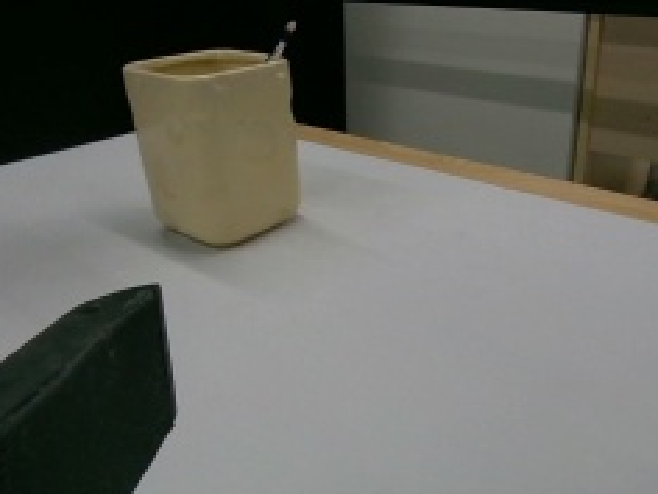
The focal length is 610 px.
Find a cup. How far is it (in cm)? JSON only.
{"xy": [216, 143], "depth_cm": 35.8}
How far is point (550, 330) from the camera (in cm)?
30.5
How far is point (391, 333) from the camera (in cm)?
30.5
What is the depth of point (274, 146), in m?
0.390
